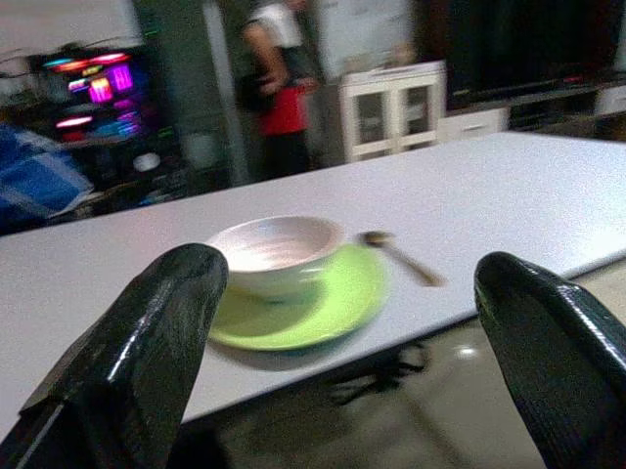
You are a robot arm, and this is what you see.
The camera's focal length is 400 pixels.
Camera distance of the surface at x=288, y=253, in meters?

0.462 m

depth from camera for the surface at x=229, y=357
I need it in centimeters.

35.1 cm

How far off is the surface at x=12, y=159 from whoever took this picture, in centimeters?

89.3 cm

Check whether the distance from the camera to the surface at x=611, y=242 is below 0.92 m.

yes

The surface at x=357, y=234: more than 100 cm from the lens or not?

no

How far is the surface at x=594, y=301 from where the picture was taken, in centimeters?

7.2 cm

